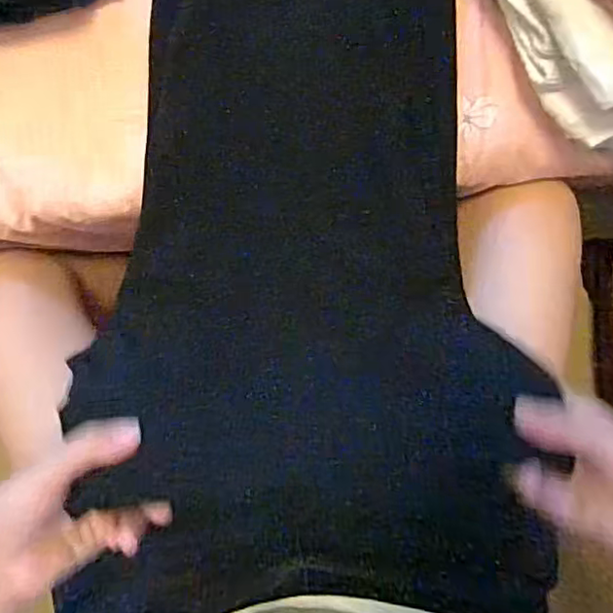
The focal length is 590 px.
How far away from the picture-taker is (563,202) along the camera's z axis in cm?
55.1

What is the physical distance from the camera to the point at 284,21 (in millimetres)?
475

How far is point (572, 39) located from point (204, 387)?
374 mm

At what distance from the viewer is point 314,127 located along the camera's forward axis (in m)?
0.505

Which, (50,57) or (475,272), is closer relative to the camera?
(50,57)

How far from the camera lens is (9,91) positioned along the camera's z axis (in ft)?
1.535

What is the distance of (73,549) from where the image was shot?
0.363 m

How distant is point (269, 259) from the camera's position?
51.5cm

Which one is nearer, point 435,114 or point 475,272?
point 435,114

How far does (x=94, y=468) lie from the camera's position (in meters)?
0.336

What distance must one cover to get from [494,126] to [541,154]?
0.158 feet

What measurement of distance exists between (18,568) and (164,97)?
34.4cm

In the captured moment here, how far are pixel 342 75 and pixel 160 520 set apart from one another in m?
0.367

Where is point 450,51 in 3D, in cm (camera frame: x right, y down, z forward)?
(12.2, -22.2, 47.6)

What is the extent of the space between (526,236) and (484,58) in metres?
0.169

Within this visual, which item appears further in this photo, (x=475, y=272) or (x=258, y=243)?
(x=475, y=272)

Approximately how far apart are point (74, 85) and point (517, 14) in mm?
370

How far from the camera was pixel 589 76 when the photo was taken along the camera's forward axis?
0.389m

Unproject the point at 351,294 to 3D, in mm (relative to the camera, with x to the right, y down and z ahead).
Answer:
(36, -20, 520)

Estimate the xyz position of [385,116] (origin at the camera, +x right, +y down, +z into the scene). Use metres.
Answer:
(0.069, -0.173, 0.502)

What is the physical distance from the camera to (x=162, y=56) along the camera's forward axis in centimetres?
46.6
